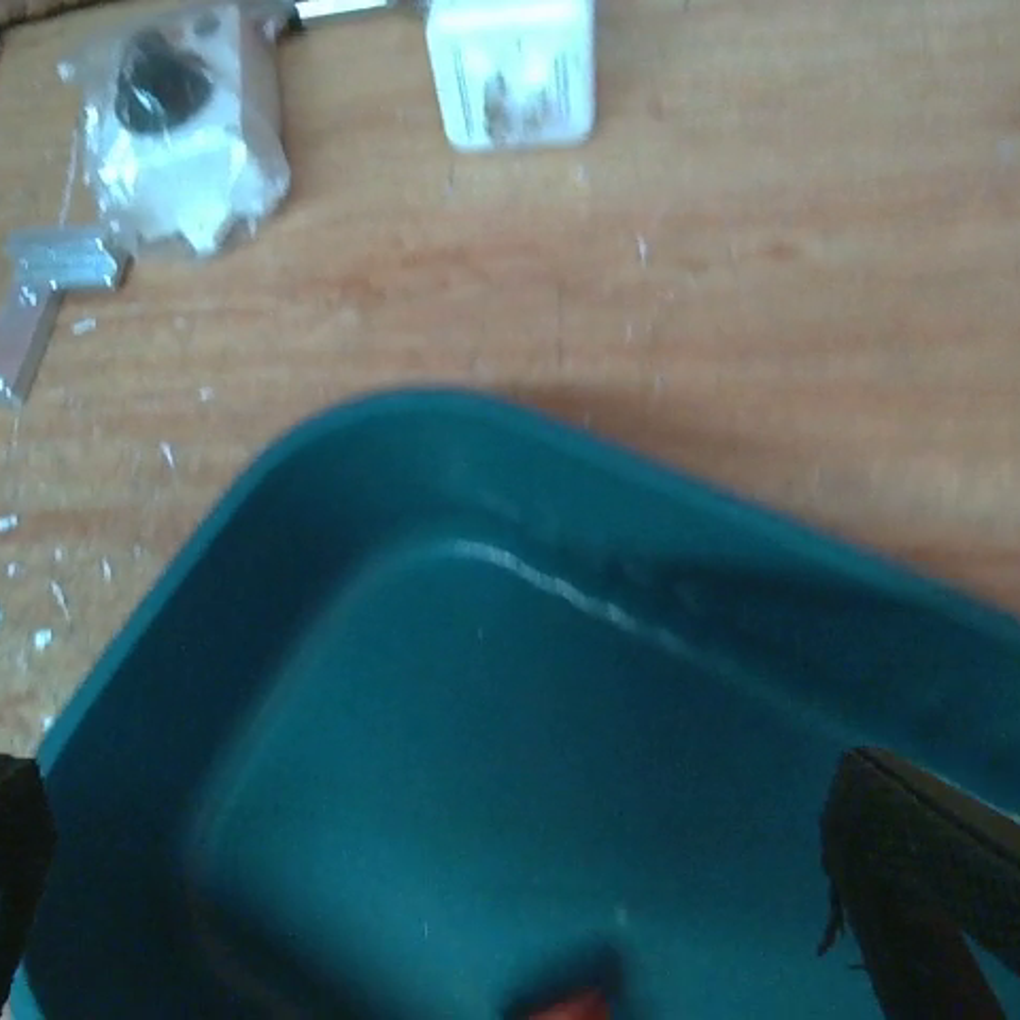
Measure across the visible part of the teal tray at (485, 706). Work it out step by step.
Actual span ≈ 13.0 cm
Edge pixels: (564, 428), (564, 974)
Span in the image = 974 - 428 = 546 px
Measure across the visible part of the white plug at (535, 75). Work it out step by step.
Actual span ≈ 5.6 cm
Edge pixels: (434, 75), (593, 75)
Span in the image = 593 - 434 = 159 px
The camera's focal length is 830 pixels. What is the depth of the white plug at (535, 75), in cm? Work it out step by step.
Distance from the camera = focal length * actual span / span in the image = 830 * 5.6 / 159 = 29.2 cm
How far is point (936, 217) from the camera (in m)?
0.272
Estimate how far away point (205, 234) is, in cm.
31.8
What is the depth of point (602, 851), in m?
0.206
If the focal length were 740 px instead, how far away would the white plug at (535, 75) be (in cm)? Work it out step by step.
Distance from the camera = focal length * actual span / span in the image = 740 * 5.6 / 159 = 26.1 cm
